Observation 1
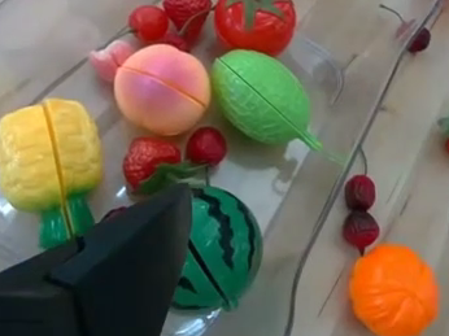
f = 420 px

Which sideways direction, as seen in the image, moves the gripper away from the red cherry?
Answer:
left
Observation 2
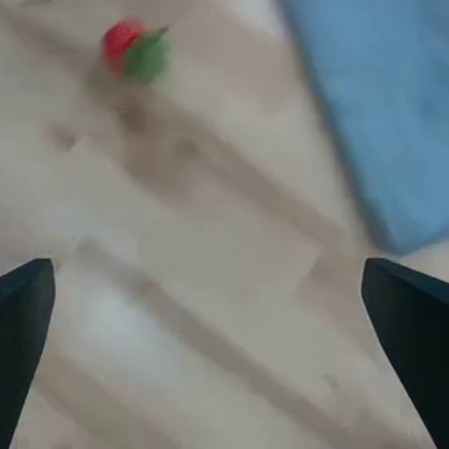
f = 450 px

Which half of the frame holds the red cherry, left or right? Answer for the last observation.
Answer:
left
